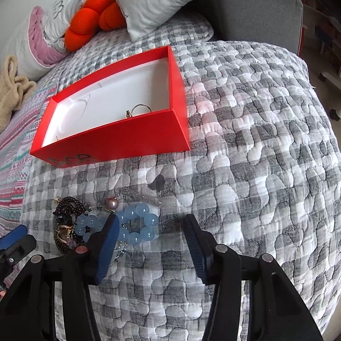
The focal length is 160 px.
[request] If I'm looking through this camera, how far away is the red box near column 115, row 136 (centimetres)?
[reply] 12.0 centimetres.
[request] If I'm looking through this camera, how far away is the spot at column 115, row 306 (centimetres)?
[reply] 10.7 centimetres.
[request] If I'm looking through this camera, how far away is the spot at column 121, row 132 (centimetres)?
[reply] 11.4 centimetres.
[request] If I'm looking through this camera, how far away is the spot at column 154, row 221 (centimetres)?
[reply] 12.6 centimetres.
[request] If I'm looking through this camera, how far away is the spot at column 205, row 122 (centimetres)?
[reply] 15.1 centimetres.
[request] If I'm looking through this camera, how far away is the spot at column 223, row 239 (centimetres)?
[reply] 11.1 centimetres.
